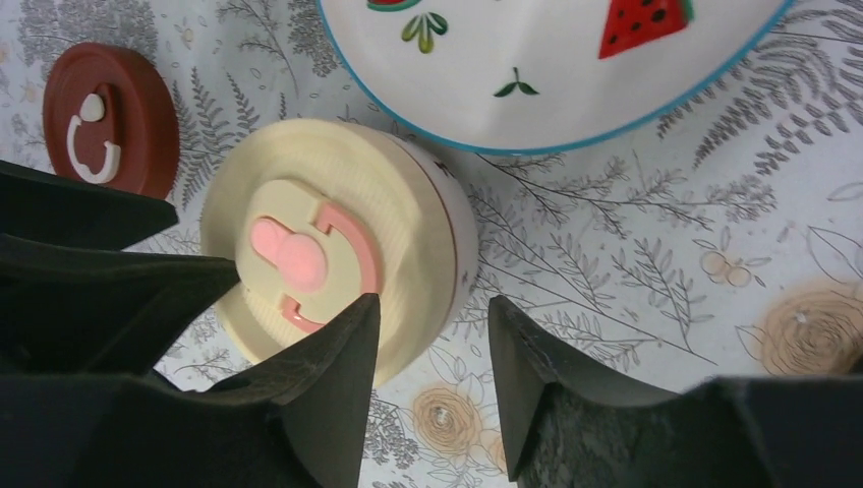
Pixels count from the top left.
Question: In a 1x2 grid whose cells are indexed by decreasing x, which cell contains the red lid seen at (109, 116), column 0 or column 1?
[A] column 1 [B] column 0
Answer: [A]

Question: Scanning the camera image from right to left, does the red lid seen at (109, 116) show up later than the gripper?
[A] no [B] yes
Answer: [B]

